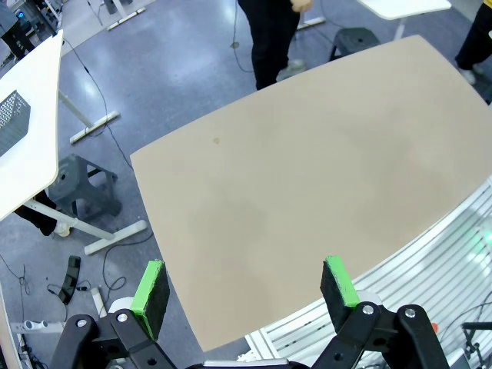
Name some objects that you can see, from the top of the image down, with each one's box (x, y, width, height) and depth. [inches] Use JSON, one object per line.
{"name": "gray plastic stool", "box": [328, 28, 53, 34], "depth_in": 58.3}
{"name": "white table", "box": [0, 31, 147, 223], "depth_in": 34.7}
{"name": "gray mesh basket", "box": [0, 91, 30, 65], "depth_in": 35.8}
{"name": "gray plastic stool", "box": [48, 155, 73, 66], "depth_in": 55.5}

